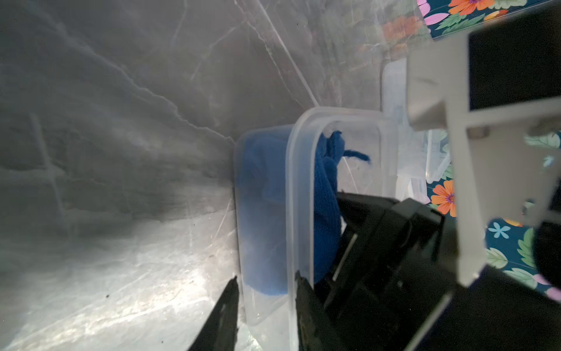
which is deeper the spot at pixel [73, 109] or the spot at pixel [492, 89]

the spot at pixel [73, 109]

the spot at pixel [427, 109] or the spot at pixel [280, 41] nearer to camera

the spot at pixel [427, 109]

From the camera, how far is the spot at pixel [233, 215]?

about 14.5 centimetres

Roughly how far is the spot at pixel [92, 321] from the spot at pixel [280, 41] in the actual scene?

about 20.5 centimetres

Give me the depth of the spot at pixel [186, 230].

about 12.4 centimetres

